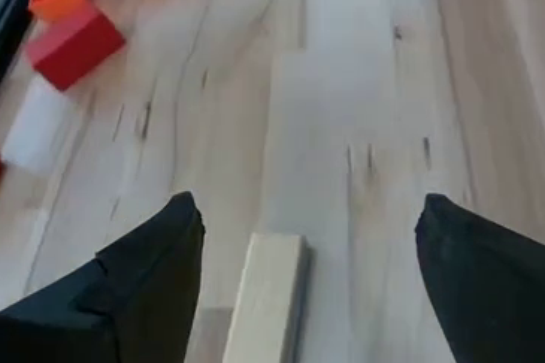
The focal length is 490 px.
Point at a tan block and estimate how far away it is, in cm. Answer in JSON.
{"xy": [262, 320], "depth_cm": 19.1}
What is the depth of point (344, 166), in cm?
23.4
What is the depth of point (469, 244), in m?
0.081
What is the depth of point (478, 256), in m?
0.079
